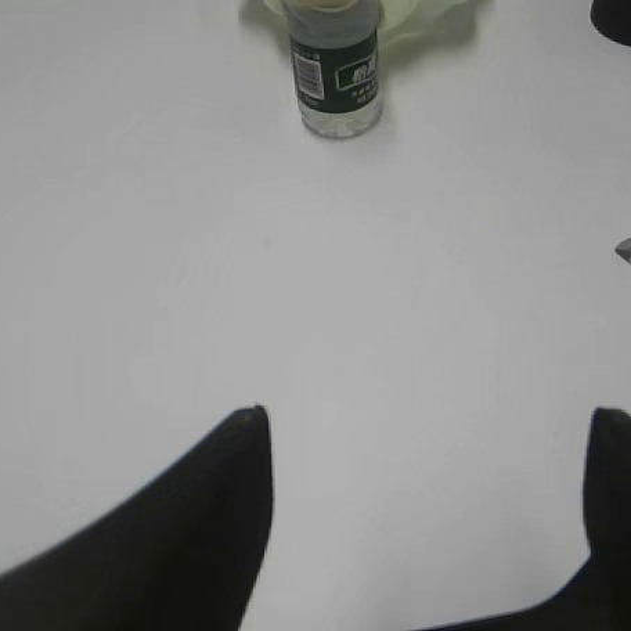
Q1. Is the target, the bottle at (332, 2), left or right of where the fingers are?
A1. left

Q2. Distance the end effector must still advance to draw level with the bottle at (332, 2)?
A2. 34 cm

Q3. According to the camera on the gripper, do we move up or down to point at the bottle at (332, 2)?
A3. up

